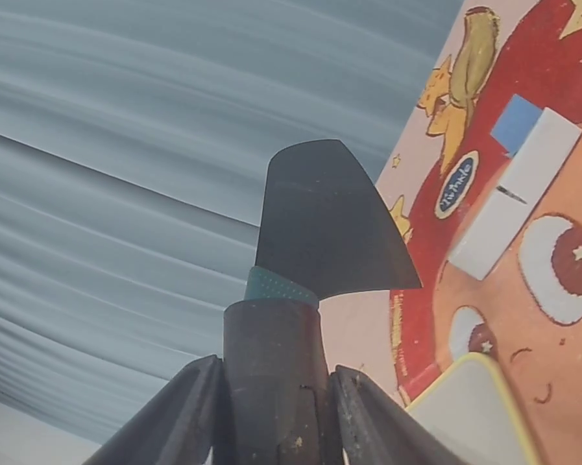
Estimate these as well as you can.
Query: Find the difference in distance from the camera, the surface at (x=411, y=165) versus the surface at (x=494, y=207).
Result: about 17.5 centimeters
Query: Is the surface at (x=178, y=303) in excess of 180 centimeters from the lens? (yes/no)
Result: no
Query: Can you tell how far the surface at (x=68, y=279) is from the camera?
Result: about 128.0 centimeters
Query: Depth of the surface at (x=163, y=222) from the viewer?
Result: about 106.5 centimeters
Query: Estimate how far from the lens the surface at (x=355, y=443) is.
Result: about 6.6 centimeters
